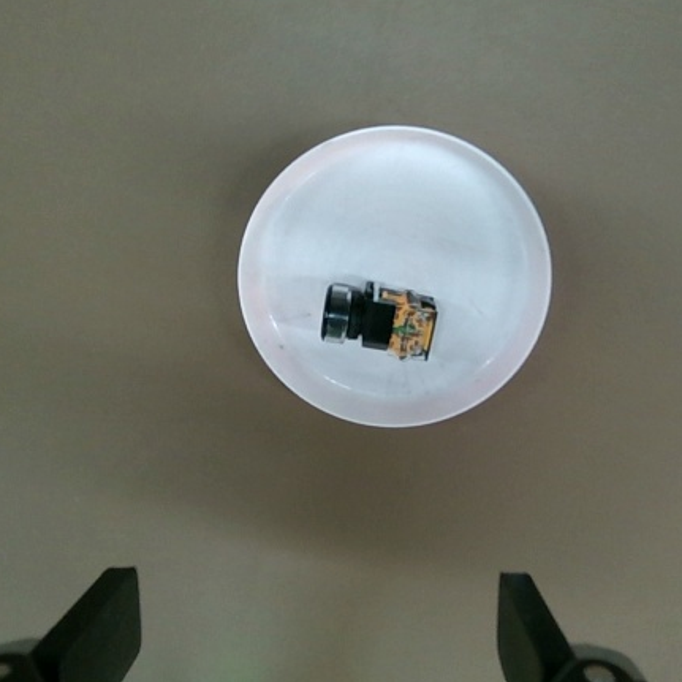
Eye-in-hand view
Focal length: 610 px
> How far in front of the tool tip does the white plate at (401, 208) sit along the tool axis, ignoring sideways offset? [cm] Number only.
21.1
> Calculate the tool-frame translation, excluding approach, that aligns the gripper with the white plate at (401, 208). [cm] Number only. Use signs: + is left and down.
[-3.4, -12.8]
